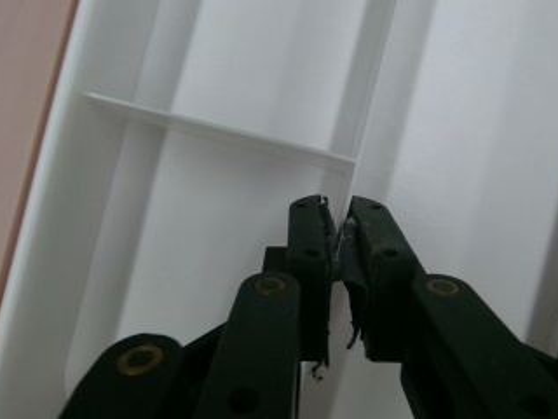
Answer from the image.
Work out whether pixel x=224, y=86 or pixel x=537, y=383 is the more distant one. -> pixel x=224, y=86
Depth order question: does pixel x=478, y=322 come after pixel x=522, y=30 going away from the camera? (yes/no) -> No.
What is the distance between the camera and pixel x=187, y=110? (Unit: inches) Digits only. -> 5.6
